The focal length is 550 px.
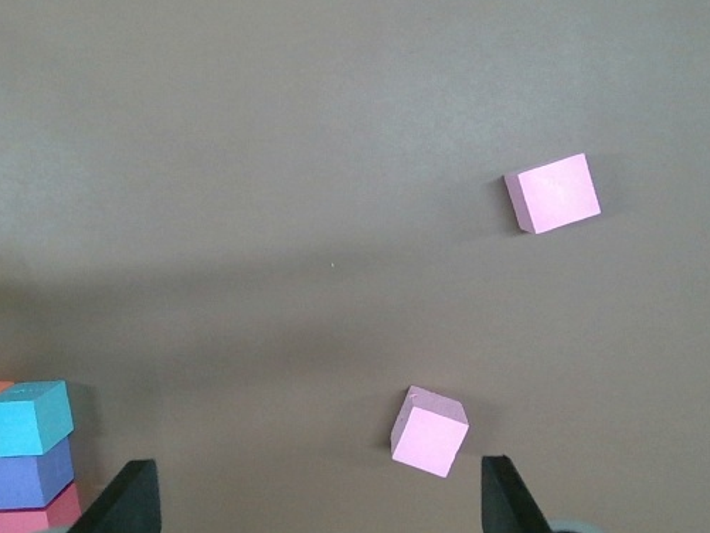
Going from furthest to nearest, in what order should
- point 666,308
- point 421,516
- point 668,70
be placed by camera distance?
point 421,516
point 666,308
point 668,70

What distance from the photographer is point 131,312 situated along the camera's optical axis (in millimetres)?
606

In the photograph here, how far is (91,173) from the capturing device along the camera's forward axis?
0.584 meters

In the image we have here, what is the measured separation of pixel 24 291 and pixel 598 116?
0.642 m

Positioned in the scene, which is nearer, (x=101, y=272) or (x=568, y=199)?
(x=568, y=199)

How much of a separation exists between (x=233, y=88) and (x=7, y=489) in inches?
19.20

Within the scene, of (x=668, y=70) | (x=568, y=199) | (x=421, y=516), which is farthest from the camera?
(x=421, y=516)

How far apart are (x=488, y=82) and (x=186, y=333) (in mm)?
415

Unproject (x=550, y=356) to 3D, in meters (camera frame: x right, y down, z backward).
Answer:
(0.210, 0.097, -0.587)

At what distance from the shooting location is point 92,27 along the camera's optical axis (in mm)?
560

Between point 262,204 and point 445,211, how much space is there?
19.1 centimetres

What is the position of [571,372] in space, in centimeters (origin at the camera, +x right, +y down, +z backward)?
(23.4, 11.4, -58.8)

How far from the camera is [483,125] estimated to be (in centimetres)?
55.4

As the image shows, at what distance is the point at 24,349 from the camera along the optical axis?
2.039 ft

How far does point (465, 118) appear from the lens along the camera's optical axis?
554 millimetres

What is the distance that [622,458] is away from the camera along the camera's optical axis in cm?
60.1

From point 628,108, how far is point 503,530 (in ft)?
1.726

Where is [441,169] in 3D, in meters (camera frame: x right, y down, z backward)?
(0.089, -0.100, -0.563)

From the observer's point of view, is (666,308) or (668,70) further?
(666,308)

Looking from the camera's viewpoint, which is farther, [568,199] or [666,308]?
[666,308]

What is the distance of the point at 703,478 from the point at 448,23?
0.562m

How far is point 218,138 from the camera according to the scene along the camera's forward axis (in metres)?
0.571

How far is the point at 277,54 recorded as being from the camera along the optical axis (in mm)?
555
